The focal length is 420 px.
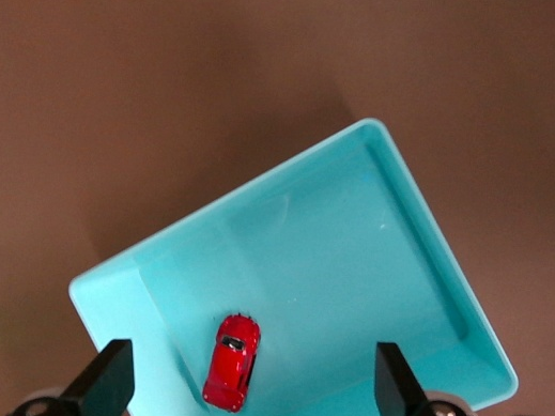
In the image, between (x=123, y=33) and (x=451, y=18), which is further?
(x=123, y=33)

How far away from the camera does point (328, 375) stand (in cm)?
45.0

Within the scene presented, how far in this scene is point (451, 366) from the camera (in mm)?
401

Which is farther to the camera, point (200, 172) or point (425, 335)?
point (200, 172)

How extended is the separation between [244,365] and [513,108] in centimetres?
37.9

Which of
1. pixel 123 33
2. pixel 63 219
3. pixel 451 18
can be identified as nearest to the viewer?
pixel 451 18

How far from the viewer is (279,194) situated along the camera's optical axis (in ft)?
1.44

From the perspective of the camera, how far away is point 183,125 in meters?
0.47

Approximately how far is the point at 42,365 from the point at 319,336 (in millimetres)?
366

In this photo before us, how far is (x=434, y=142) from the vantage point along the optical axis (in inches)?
16.69

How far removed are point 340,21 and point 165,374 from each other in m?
0.41

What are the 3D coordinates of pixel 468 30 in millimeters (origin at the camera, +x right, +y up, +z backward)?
(191, 178, -404)

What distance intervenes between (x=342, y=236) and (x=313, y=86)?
0.538ft

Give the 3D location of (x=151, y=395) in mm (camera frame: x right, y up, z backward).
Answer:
(-121, -180, -400)

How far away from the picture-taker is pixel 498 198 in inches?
16.38

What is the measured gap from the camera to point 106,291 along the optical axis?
404 millimetres

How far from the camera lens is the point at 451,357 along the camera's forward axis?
1.345 ft

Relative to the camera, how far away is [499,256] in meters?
0.42

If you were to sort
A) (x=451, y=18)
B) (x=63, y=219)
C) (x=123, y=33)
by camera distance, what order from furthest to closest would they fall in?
(x=63, y=219)
(x=123, y=33)
(x=451, y=18)

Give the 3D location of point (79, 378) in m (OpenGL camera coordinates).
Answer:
(-0.059, -0.050, -0.124)

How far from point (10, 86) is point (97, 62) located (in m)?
0.12

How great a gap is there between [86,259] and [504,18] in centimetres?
53.4
